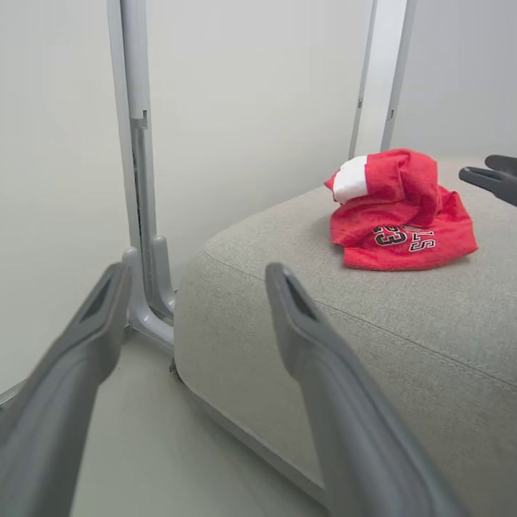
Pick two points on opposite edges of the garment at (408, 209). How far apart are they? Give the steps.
Actual size ≈ 15.8 cm
Opposite edges: (330, 225), (458, 199)
Size in the image = √((458 − 330)² + (225 − 199)²) = 131 px
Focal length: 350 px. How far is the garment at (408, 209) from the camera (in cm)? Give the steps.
Distance = focal length × actual size ÷ size in the image = 350 × 15.8 ÷ 131 = 42.2 cm
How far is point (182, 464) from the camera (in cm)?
56.7
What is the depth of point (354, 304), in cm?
36.3
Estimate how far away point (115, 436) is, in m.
0.61
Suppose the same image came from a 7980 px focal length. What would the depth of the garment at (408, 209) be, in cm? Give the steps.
Distance = focal length × actual size ÷ size in the image = 7980 × 15.8 ÷ 131 = 962.5 cm
